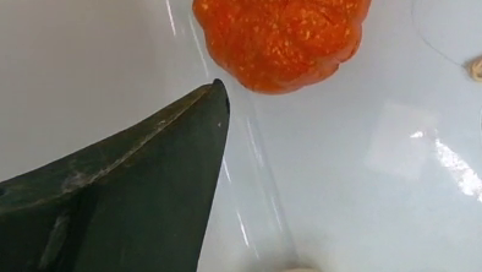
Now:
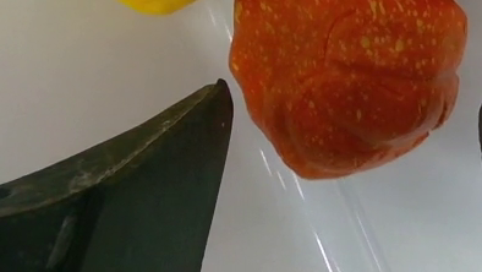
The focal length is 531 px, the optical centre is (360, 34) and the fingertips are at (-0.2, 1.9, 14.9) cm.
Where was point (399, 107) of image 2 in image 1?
[334, 32]
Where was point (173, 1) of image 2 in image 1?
out of view
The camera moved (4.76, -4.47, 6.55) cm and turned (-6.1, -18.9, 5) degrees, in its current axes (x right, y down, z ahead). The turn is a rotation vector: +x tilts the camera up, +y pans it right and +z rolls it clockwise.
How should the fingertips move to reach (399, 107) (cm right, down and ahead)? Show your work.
Match in image 1: (334, 32)
Lens distortion: small
With the camera's turn undone = (334, 32) rotated by (6.1, 18.9, -5) degrees = (511, -32)
Disparity in y = -32 - 107 = -139 px
Pixels from centre = -32 - 34 = -66 px
Depth = (focal length · move down - pixels from centre · move ahead) / disparity = (531 · (-4.47) - (-66) · 6.55) / (-139) = (-2373.57 - (-432.3)) / (-139) = -1941.27 / (-139) = 14.0 cm
Right of the camera = (x - centre x) · depth / focal length = (399 - 360) · 14.0 / 531 = 1.0 cm
Down from the camera = (y - centre y) · depth / focal length = (107 - 34) · 14.0 / 531 = 1.9 cm
Offset = (right, down, depth) - fingertips = (1.0, 1.9, 14.0) - (-0.2, 1.9, 14.9) = (1.2, 0.0, -0.9) cm
Between the fingers? yes
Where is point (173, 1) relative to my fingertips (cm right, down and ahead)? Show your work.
Match in image 1: out of view, so can't triangulate
Depth by eye ≈ 16.3 cm
Right of the camera = (x - centre x) · depth / focal length = (173 - 360) · 16.3 / 531 = -5.7 cm
Down from the camera = (y - centre y) · depth / focal length = (1 - 34) · 16.3 / 531 = -1.0 cm
Offset = (right, down, depth) - fingertips = (-5.7, -1.0, 16.3) - (-0.2, 1.9, 14.9) = (-5.5, -2.9, 1.4) cm
Between the fingers? no
